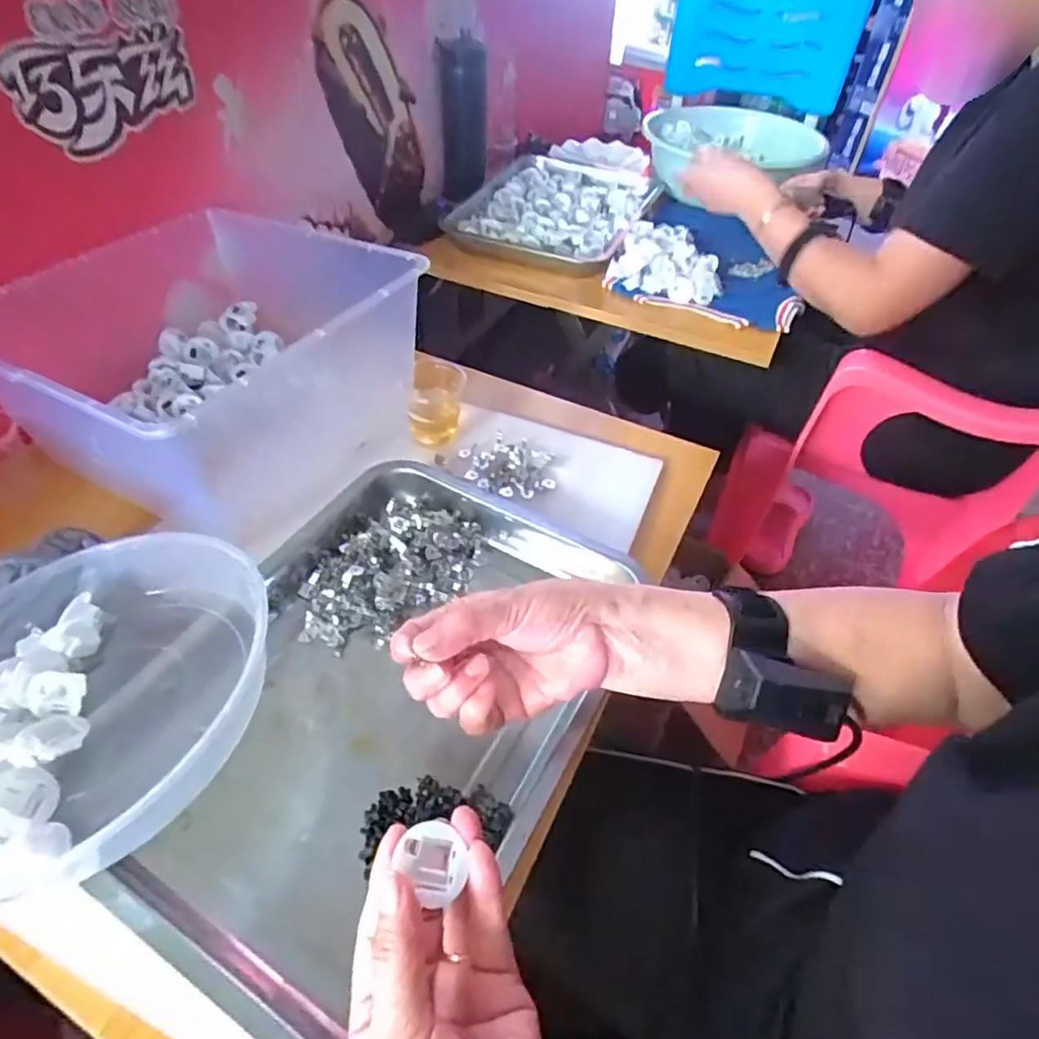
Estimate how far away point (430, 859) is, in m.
0.277
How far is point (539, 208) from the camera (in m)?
0.919
